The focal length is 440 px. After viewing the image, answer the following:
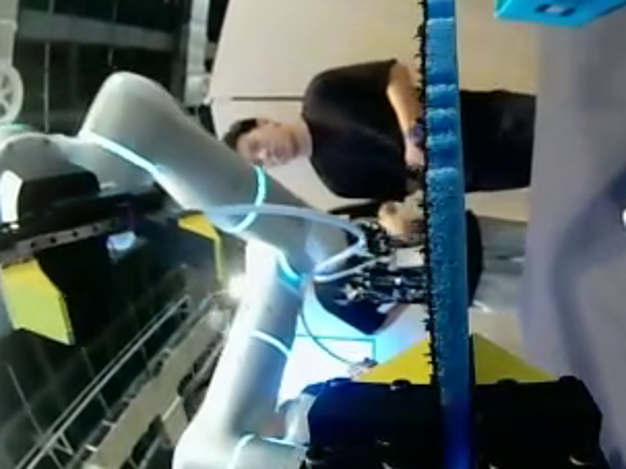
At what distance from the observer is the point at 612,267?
458mm

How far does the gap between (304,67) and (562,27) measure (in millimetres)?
1213

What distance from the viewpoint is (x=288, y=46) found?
5.547 feet

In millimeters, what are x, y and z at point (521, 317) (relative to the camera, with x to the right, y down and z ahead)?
(478, 208, 931)

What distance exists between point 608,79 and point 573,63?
145mm

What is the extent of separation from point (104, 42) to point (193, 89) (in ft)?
6.282

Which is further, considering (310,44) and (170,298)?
(170,298)

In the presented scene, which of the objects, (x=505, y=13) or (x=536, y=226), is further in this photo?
(x=536, y=226)

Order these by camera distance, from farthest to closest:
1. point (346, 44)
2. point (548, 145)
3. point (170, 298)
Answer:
1. point (170, 298)
2. point (346, 44)
3. point (548, 145)

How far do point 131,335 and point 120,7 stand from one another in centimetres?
470.3

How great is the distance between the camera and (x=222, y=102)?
1788 mm

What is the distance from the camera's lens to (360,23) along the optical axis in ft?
5.303

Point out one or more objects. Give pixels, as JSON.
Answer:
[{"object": "insole", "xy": [443, 189]}]

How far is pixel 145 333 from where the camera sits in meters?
6.698

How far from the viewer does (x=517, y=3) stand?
482 millimetres

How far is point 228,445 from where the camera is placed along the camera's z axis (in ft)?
1.638

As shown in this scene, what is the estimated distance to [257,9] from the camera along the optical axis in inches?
67.53

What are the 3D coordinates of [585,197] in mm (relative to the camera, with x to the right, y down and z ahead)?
(401, -49, 553)
